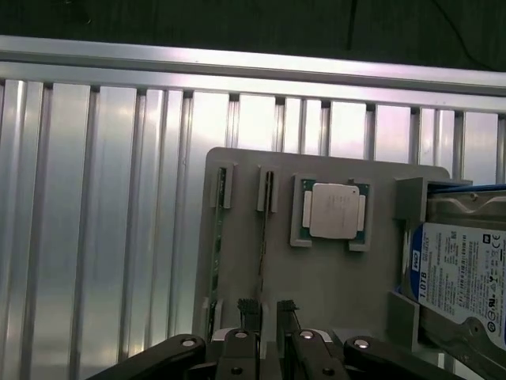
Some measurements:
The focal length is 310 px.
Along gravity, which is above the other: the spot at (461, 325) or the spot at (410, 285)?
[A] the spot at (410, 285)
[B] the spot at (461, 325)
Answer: [B] the spot at (461, 325)
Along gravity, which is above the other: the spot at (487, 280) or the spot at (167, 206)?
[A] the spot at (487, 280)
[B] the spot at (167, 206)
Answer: [A] the spot at (487, 280)
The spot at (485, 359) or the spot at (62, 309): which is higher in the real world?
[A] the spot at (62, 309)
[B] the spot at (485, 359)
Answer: [B] the spot at (485, 359)
